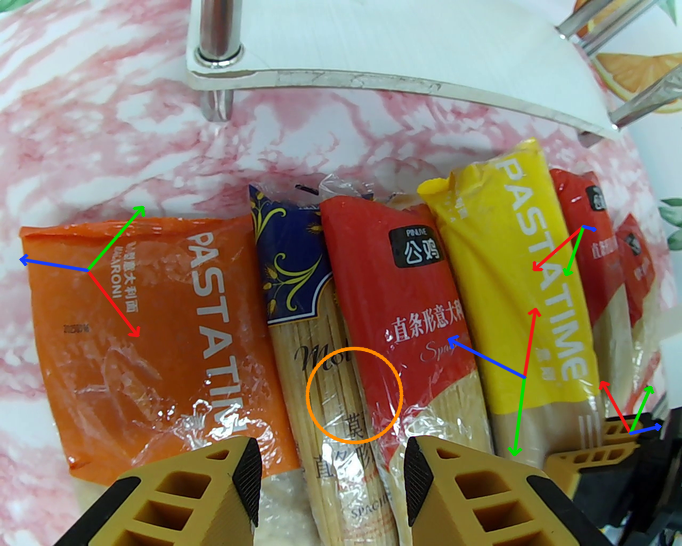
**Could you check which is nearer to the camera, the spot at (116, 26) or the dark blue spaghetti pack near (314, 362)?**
The dark blue spaghetti pack near (314, 362) is closer.

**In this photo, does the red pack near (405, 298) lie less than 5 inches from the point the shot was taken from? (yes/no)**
No.

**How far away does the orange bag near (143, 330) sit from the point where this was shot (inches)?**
Close to 6.0 inches.

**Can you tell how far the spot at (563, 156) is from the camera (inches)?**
It's about 13.6 inches away.

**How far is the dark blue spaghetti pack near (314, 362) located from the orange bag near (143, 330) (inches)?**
3.3 inches

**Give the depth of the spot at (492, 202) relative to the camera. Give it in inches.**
Maybe 7.8 inches.

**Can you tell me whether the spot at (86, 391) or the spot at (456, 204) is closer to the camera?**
It's the spot at (86, 391).

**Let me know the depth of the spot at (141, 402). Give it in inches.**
Estimated at 5.7 inches.

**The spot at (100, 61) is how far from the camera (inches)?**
Its depth is about 8.6 inches.

